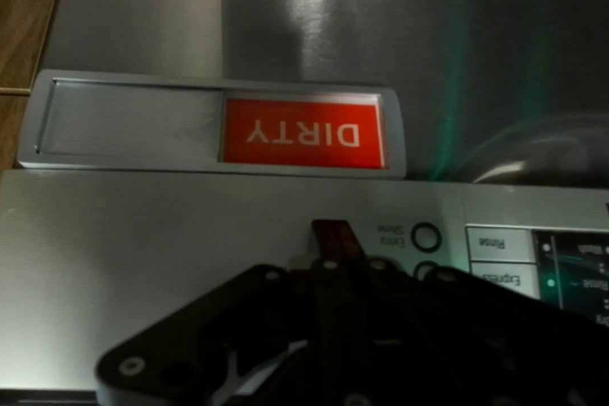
<question>Not the length, the width: how wide is the round Extra Shine button @ (426, 237)?</question>
<answer>The round Extra Shine button @ (426, 237): about 1.3 centimeters.</answer>
<question>Camera distance of the round Extra Shine button @ (426, 237)?</question>
<answer>Its depth is about 17.6 centimeters.</answer>
<question>Along the viewing direction, how far away is the dark display @ (575, 276)?</question>
<answer>17.5 centimeters from the camera.</answer>
<question>camera to the DIRTY sign @ (305, 133) distance pls</question>
<answer>It's about 19.8 centimeters away.</answer>
